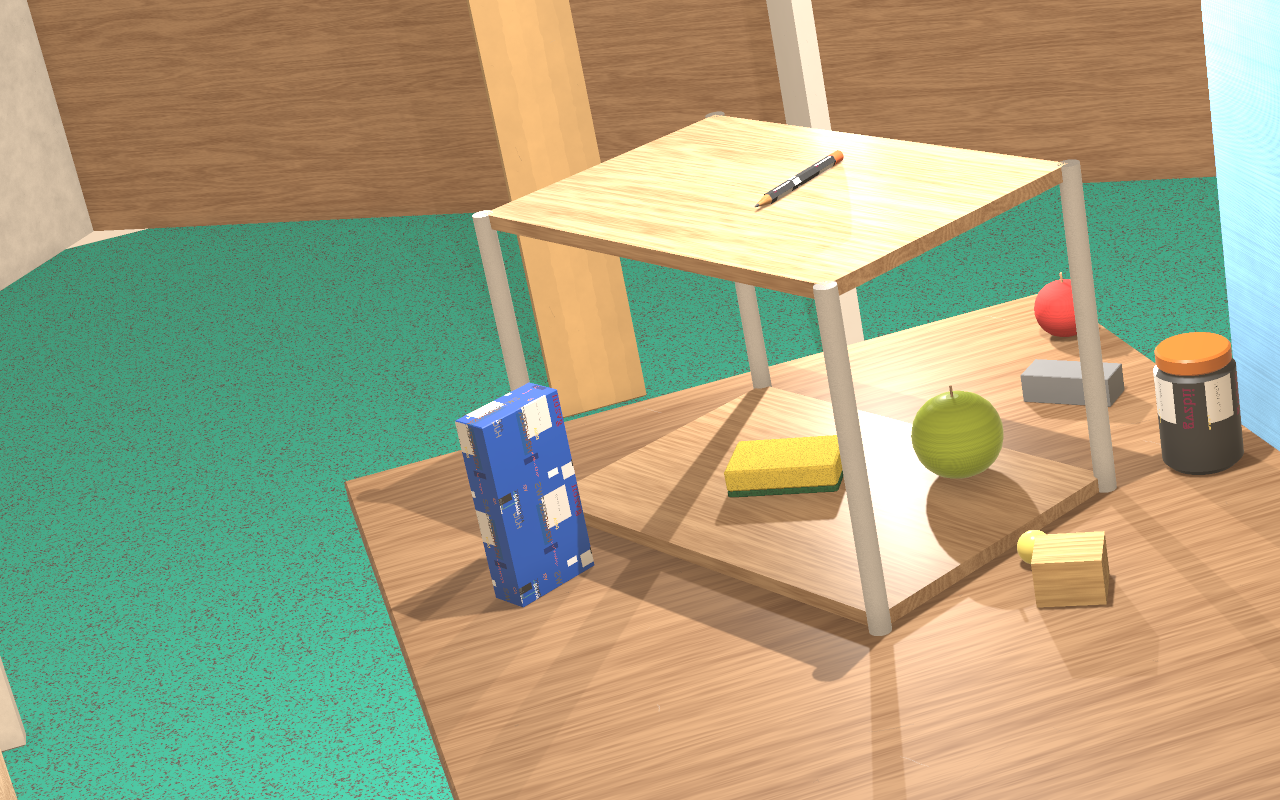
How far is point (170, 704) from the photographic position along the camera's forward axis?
3.82 m

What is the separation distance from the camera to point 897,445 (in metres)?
2.16

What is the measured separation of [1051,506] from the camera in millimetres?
1985

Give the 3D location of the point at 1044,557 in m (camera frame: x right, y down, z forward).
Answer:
(0.325, 0.126, 1.847)

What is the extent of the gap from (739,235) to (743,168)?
7.15 inches

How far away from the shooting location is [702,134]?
2.19 m

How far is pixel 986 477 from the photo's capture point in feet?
6.76

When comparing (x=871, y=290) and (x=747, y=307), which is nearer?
(x=747, y=307)

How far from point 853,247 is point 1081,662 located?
0.37 m

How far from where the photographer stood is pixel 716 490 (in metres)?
2.14

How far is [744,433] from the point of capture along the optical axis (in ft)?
7.37

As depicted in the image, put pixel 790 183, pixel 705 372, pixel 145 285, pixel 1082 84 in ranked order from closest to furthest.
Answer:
pixel 790 183 → pixel 705 372 → pixel 1082 84 → pixel 145 285

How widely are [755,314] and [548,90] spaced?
2.17m

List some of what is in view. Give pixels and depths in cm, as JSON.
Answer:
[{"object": "sponge", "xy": [784, 467], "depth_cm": 209.3}, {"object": "block", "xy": [1070, 569], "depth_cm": 183.5}]

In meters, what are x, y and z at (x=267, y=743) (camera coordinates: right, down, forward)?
(-0.589, 0.543, 3.641)

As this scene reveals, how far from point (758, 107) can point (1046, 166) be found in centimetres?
372.2

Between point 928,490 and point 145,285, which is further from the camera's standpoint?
point 145,285

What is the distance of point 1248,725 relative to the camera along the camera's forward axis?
5.400ft
